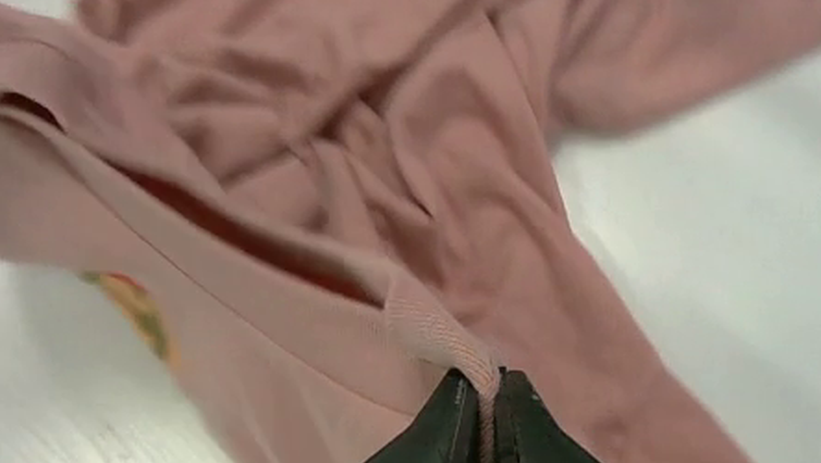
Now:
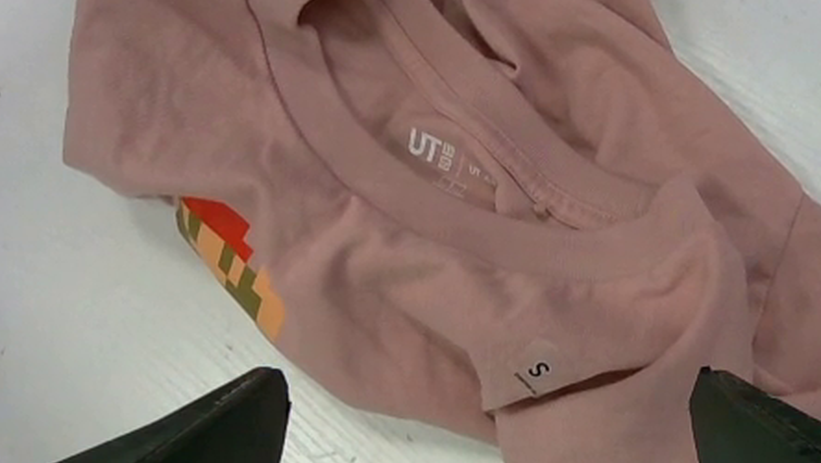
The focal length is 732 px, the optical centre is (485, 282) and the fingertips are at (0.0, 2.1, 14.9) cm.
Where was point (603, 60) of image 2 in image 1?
[510, 220]
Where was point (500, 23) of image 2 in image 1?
[423, 170]
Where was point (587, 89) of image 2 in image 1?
[491, 242]
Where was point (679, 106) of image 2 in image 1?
[569, 273]
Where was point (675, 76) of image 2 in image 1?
[569, 248]
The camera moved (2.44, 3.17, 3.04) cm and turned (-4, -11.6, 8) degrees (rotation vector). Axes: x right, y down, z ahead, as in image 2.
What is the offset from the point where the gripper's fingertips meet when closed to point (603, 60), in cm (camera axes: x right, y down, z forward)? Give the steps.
Same point in image 1: (510, 220)
Lens distortion: small
Without the rotation = (510, 220) rotated by (4, 11.6, -8) degrees = (649, 152)
Disparity in y = 152 - 60 = 92 px
Pixels from centre = 152 - 282 = -130 px
Depth = (focal length × move down - pixels from centre × move ahead) / disparity = (732 × 3.17 - (-130) × 3.04) / 92 = (2320.44 - (-395.2)) / 92 = 2715.64 / 92 = 29.5 cm
Right of the camera = (x - centre x) × depth / focal length = (603 - 485) × 29.5 / 732 = 4.8 cm
Down from the camera = (y - centre y) × depth / focal length = (60 - 282) × 29.5 / 732 = -8.9 cm
From the fingertips = (right, down, depth) - fingertips = (4.8, -8.9, 29.5) - (0.0, 2.1, 14.9) = (4.8, -11.0, 14.6) cm
Between the fingers? no
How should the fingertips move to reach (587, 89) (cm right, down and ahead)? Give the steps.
Same point in image 1: (491, 242)
Lens distortion: small
Without the rotation = (491, 242) rotated by (4, 11.6, -8) degrees = (632, 178)
Disparity in y = 178 - 89 = 89 px
Pixels from centre = 178 - 282 = -104 px
Depth = (focal length × move down - pixels from centre × move ahead) / disparity = (732 × 3.17 - (-104) × 3.04) / 89 = (2320.44 - (-316.16)) / 89 = 2636.6 / 89 = 29.6 cm
Right of the camera = (x - centre x) × depth / focal length = (587 - 485) × 29.6 / 732 = 4.1 cm
Down from the camera = (y - centre y) × depth / focal length = (89 - 282) × 29.6 / 732 = -7.8 cm
From the fingertips = (right, down, depth) - fingertips = (4.1, -7.8, 29.6) - (0.0, 2.1, 14.9) = (4.1, -9.9, 14.7) cm
Between the fingers? no
